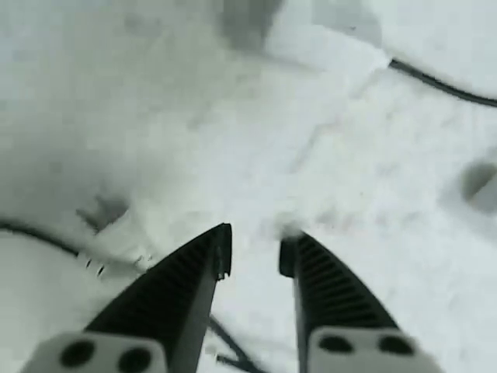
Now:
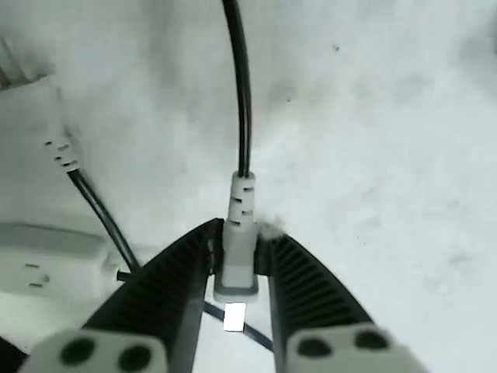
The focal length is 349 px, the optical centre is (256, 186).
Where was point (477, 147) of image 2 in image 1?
[460, 250]
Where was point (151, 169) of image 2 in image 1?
hidden
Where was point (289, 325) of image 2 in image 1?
on the gripper
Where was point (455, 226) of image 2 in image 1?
[451, 312]
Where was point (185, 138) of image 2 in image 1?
[246, 245]
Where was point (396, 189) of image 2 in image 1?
[405, 284]
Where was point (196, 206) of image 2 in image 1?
[247, 300]
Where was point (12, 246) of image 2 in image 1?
hidden
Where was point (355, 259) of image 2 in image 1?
hidden
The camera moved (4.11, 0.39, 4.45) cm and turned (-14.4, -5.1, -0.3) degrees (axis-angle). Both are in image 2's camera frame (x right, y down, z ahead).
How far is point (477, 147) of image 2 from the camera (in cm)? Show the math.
Match in image 1: (460, 250)
Lens distortion: small
Corrected for the turn = (460, 250) rotated by (14.4, 5.1, 0.3) degrees = (500, 164)
Shift in x = 500 - 477 = 23 px
Pixels from centre = 500 - 256 = 244 px
Depth = (focal length * move right - pixels from centre * move ahead) / shift = (349 * 4.11 - 244 * 4.45) / 23 = (1434.39 - 1085.8) / 23 = 348.59 / 23 = 15.2 cm
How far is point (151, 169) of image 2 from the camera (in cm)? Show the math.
Match in image 1: hidden, so can't triangulate
Depth ≈ 15.4 cm
